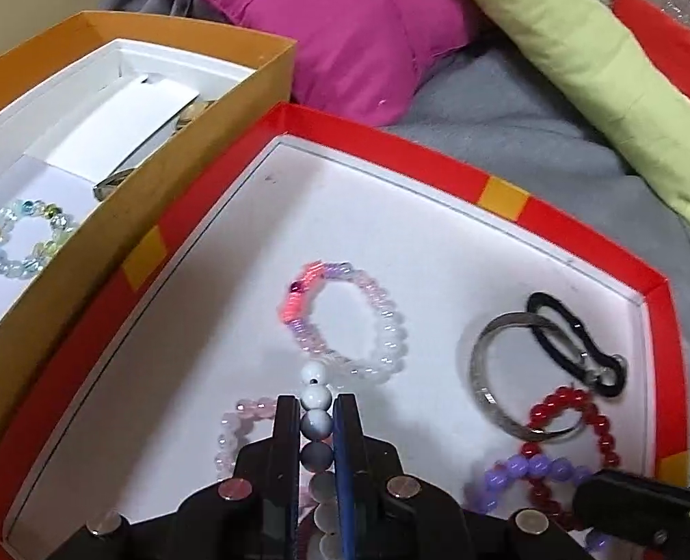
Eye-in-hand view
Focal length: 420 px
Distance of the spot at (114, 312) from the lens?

I'd say 14.7 cm.

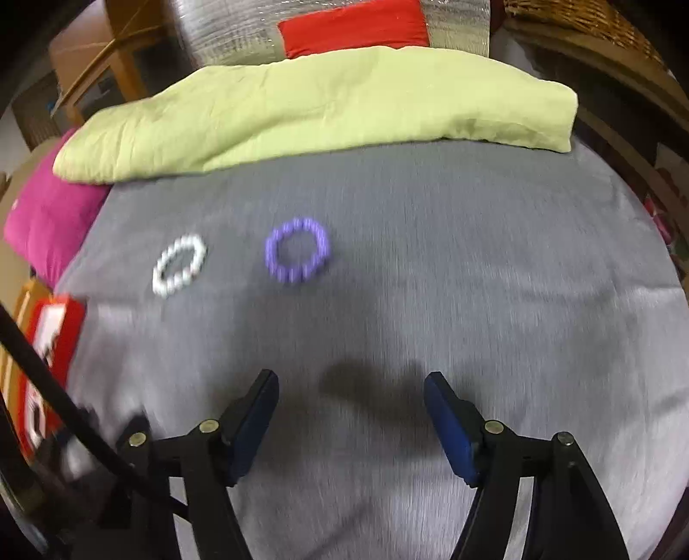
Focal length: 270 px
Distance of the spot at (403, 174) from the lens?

I'd say 22.3 cm.

